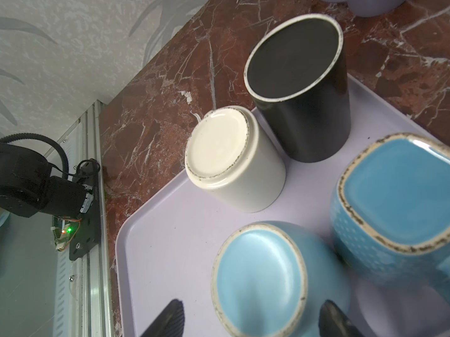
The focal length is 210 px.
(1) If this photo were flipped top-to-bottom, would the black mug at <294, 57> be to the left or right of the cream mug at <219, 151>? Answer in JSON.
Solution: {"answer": "right"}
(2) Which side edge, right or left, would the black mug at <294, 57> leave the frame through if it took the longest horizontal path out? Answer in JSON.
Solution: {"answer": "left"}
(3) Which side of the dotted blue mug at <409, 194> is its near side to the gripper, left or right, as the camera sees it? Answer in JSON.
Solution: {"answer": "left"}
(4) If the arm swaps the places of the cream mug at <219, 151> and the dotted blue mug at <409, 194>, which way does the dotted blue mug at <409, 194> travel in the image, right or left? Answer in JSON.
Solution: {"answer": "left"}
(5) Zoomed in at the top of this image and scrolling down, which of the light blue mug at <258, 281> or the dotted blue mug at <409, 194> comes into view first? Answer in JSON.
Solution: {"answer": "the dotted blue mug"}
